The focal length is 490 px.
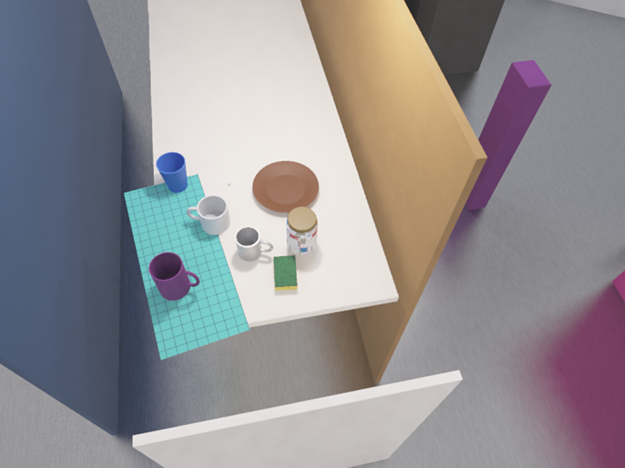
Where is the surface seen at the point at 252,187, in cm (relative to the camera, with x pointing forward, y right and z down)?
(149.5, -18.4, -14.3)

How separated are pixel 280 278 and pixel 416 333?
39.82 inches

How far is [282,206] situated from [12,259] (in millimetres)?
732

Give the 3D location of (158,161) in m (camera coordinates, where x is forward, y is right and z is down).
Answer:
(1.436, -0.456, -0.213)

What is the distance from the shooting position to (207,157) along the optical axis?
1585 millimetres

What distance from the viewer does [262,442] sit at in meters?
1.125

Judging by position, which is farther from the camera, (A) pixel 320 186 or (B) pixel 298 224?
(A) pixel 320 186

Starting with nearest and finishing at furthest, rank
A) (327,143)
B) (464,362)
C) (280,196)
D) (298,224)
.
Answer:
(298,224) < (280,196) < (327,143) < (464,362)

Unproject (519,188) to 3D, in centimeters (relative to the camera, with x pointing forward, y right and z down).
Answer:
(258.2, 109.7, -24.3)

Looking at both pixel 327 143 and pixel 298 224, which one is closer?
pixel 298 224

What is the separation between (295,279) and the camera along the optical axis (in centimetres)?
131.6

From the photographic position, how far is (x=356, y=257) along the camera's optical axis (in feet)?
4.569

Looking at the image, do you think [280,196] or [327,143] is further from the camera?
[327,143]

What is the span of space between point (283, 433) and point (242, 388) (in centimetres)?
92.2

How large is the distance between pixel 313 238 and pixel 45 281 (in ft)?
2.634

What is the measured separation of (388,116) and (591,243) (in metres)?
1.648

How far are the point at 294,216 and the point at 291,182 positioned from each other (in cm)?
25.4

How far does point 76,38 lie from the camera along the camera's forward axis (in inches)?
83.59

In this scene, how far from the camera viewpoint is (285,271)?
1.329 metres

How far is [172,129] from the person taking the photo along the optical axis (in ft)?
5.415

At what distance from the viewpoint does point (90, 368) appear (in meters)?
1.678

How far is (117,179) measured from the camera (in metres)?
2.464

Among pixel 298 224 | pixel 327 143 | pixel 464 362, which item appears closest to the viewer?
pixel 298 224
